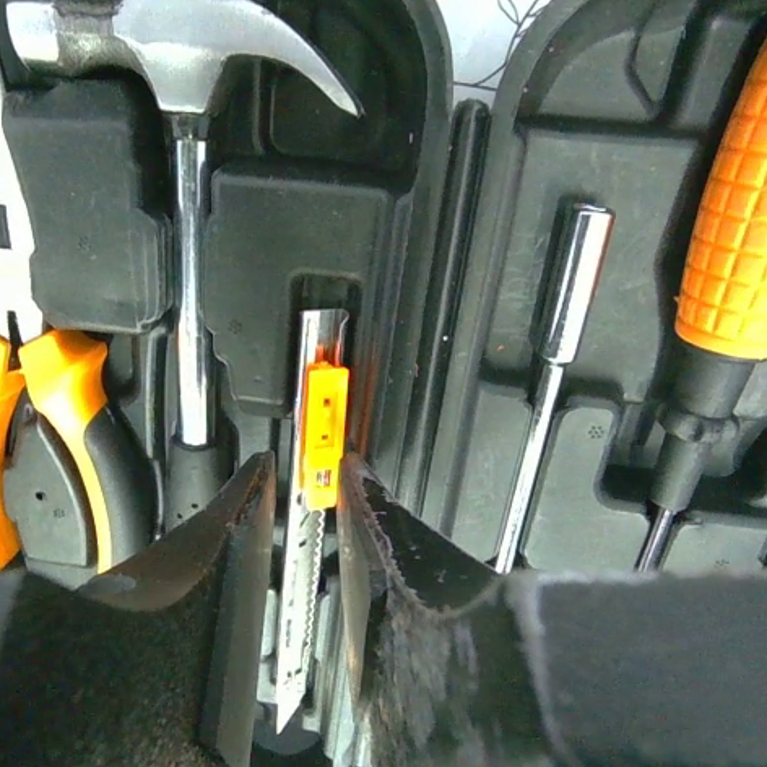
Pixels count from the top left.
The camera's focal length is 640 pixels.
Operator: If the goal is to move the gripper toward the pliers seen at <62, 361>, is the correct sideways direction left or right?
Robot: left
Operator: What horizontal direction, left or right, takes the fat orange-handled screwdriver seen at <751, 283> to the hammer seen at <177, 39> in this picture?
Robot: left
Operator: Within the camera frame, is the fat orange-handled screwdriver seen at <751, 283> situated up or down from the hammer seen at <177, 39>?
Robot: down
